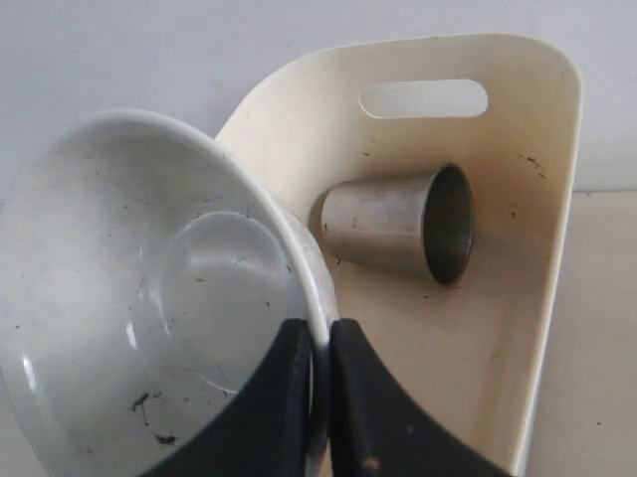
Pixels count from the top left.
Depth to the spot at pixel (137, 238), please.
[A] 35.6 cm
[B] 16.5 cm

[B]

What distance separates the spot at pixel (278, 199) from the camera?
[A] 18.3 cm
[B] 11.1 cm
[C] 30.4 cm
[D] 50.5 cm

[C]

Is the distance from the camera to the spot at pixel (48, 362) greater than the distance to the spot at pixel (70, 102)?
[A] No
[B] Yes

[A]

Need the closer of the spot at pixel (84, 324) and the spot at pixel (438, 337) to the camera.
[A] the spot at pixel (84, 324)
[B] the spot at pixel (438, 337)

[A]

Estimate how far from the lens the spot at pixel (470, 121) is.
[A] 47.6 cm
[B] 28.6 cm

[B]

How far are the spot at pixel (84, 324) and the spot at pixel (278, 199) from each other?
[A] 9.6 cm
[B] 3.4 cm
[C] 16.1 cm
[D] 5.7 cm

[C]

